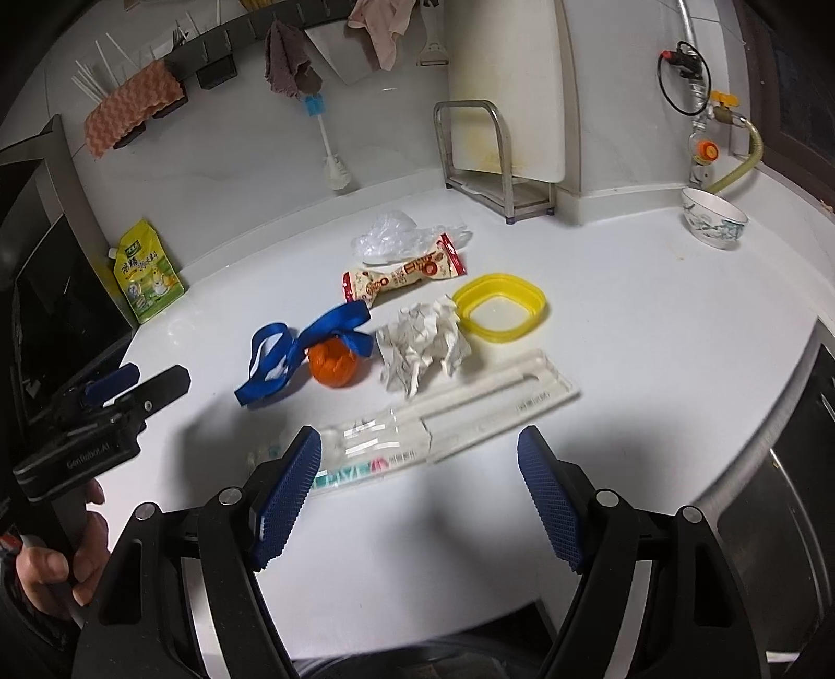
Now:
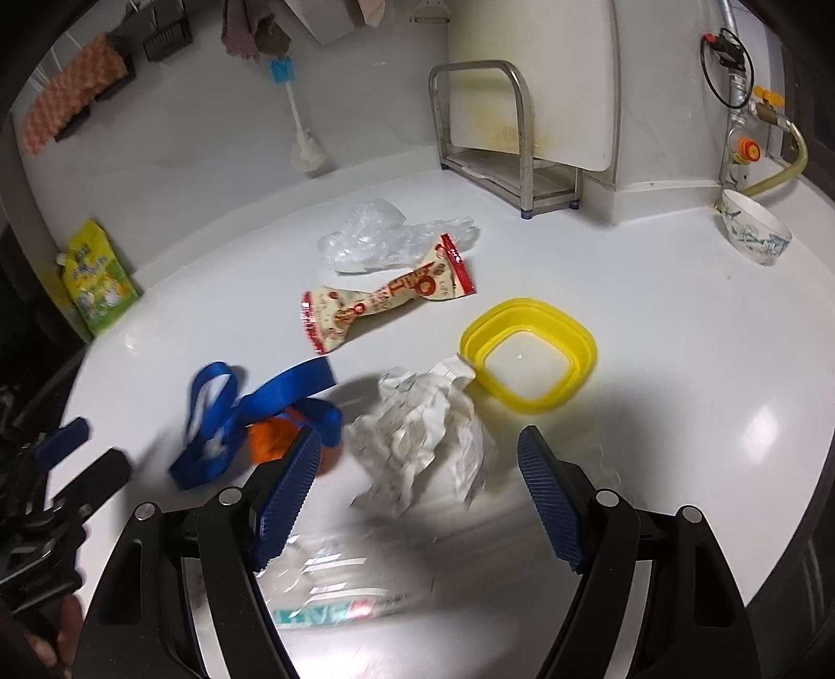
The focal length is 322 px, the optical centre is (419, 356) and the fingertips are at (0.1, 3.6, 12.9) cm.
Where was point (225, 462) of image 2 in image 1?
[286, 379]
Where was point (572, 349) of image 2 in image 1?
[531, 304]
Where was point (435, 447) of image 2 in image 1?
[432, 346]
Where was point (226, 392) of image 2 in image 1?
[282, 341]
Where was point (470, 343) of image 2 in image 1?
[459, 302]
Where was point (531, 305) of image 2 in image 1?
[503, 277]
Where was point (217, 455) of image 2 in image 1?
[279, 375]
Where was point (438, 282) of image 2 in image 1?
[438, 266]
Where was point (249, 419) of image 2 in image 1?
[307, 344]
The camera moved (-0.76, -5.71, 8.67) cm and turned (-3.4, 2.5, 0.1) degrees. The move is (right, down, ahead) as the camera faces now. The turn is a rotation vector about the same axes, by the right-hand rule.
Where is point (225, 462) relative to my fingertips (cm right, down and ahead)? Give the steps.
Same point in image 1: (286, 379)
Lens distortion: too large to triangulate
Estimated depth ≈ 15.2 cm
Right of the camera ≈ -11.0 cm
Down from the camera ≈ 6.0 cm
Offset = (right, down, depth) - fingertips = (-11.0, 6.0, 15.2) - (0.1, 3.6, 12.9) = (-11.1, 2.4, 2.3) cm
Between the fingers? no
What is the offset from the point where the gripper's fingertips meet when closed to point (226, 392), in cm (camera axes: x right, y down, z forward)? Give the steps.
Same point in image 1: (282, 341)
Lens distortion: too large to triangulate
Estimated depth ≈ 19.7 cm
Right of the camera ≈ -13.6 cm
Down from the camera ≈ 2.5 cm
Offset = (right, down, depth) - fingertips = (-13.6, 2.5, 19.7) - (0.1, 3.6, 12.9) = (-13.7, -1.1, 6.8) cm
Between the fingers? no
